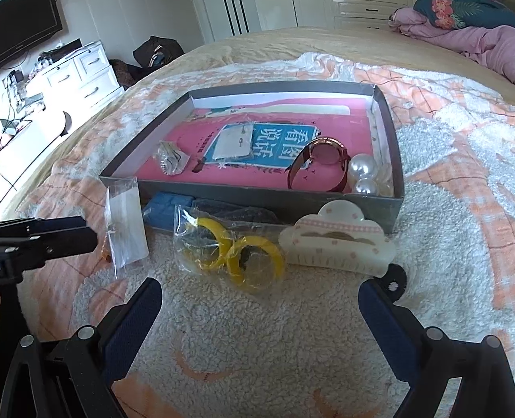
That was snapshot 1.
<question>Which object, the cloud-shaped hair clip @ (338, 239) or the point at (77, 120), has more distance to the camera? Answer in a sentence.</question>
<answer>Between the point at (77, 120) and the cloud-shaped hair clip @ (338, 239), the one that lies farther from the camera is the point at (77, 120).</answer>
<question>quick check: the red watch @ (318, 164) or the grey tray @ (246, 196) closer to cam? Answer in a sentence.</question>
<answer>From the camera's viewpoint, the closer of the red watch @ (318, 164) and the grey tray @ (246, 196) is the grey tray.</answer>
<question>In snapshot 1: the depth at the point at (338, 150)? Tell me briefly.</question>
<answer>The depth of the point at (338, 150) is 212 mm.</answer>
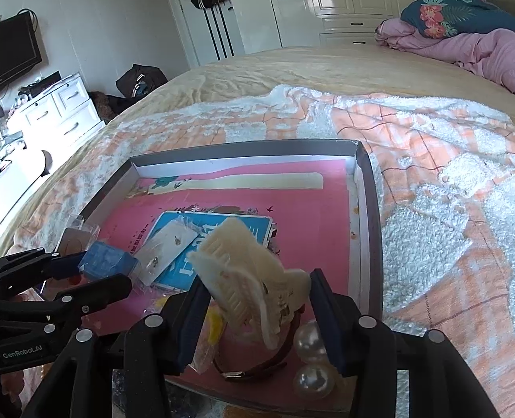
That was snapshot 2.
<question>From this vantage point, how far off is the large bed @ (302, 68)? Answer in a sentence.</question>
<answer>The estimated depth of the large bed @ (302, 68) from the camera is 706 mm.</answer>
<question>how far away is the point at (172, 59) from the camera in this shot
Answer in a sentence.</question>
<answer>The distance from the camera to the point at (172, 59) is 2566 mm.</answer>
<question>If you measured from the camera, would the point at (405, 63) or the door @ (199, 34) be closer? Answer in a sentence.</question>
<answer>Looking at the point at (405, 63) and the door @ (199, 34), the camera sits closer to the point at (405, 63).</answer>
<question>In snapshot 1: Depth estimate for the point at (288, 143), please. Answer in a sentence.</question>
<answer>The distance between the lens and the point at (288, 143) is 266 mm.</answer>
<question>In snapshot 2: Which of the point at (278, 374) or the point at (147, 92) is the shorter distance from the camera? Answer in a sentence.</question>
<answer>Between the point at (278, 374) and the point at (147, 92), the one more in the foreground is the point at (278, 374).</answer>
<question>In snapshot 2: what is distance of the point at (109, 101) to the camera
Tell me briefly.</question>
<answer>The point at (109, 101) sits 1421 mm from the camera.</answer>
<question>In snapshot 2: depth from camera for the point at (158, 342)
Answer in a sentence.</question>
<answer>Looking through the camera, the point at (158, 342) is about 63 mm away.</answer>
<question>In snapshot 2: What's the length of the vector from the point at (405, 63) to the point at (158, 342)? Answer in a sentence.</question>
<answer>The point at (158, 342) lies at a distance from the point at (405, 63) of about 1066 mm.</answer>
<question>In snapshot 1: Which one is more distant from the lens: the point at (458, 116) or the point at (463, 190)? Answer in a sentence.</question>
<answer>Between the point at (458, 116) and the point at (463, 190), the object deeper in the scene is the point at (458, 116).</answer>
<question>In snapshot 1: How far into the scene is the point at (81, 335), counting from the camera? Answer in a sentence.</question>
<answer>The range from the camera to the point at (81, 335) is 59 mm.</answer>
